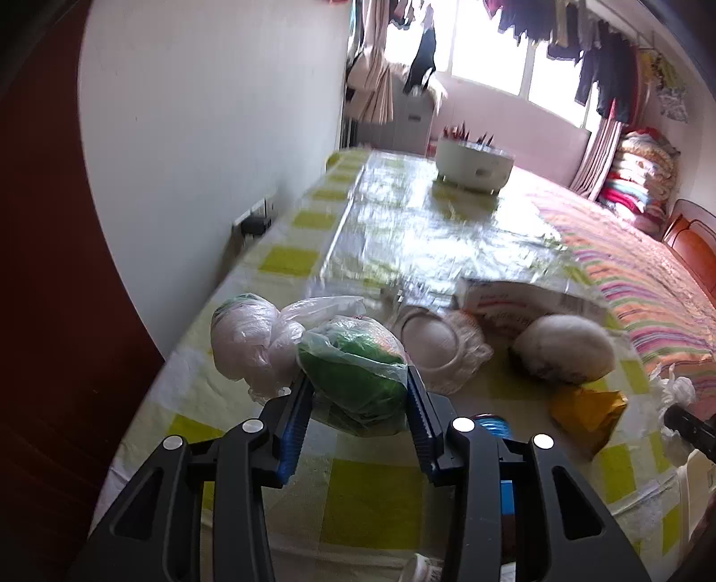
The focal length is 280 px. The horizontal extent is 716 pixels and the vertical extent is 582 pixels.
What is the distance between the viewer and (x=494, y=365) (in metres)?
0.213

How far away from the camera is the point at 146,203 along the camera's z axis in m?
0.296

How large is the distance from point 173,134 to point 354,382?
1.512ft

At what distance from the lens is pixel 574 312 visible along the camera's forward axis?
0.620 ft

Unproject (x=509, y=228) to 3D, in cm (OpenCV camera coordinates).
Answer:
(29.8, -14.8, 46.4)

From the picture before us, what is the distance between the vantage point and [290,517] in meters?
0.115

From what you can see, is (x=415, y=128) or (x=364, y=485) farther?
(x=415, y=128)

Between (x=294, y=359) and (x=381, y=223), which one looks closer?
(x=294, y=359)

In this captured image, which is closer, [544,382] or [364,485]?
[364,485]

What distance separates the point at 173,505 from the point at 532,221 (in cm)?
70.6

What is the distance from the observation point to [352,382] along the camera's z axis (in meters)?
0.099

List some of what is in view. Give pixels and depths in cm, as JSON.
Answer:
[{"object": "plain white wall", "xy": [215, 112], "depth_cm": 37.3}, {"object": "long table", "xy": [313, 262], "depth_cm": 29.8}, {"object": "socket", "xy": [259, 208], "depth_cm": 68.8}]

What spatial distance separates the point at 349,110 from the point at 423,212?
4.656 ft

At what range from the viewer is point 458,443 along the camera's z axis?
2.67 inches

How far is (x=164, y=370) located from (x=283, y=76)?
79.3 centimetres

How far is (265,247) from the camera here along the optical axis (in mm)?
312

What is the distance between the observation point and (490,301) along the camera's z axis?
0.212 meters

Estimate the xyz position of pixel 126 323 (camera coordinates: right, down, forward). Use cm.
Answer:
(-17.9, 1.5, 15.6)
